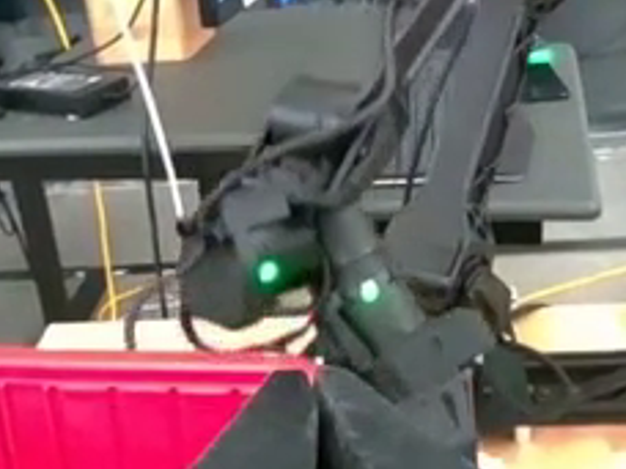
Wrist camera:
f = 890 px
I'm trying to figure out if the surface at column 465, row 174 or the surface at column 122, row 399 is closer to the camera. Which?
Comparing the surface at column 465, row 174 with the surface at column 122, row 399, the nearer to the camera is the surface at column 122, row 399.
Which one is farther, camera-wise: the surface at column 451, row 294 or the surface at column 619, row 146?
Measured from the camera, the farther of the surface at column 451, row 294 and the surface at column 619, row 146 is the surface at column 619, row 146.
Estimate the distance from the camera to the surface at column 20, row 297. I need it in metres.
The range from the camera to the surface at column 20, row 297 is 2.683 m.
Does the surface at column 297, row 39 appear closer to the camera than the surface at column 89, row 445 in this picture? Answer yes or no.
no
